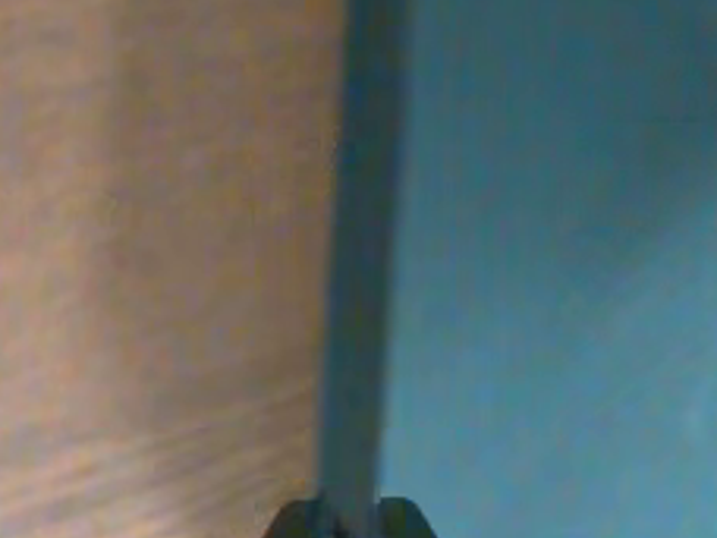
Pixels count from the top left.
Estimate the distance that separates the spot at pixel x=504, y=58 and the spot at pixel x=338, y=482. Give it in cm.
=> approximately 13.5 cm
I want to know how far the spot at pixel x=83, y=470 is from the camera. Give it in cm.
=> approximately 32.1 cm
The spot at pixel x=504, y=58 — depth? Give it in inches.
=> approximately 9.9 in
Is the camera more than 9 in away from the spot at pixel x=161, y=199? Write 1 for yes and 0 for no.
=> 1
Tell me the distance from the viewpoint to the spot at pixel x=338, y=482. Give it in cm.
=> approximately 30.8 cm
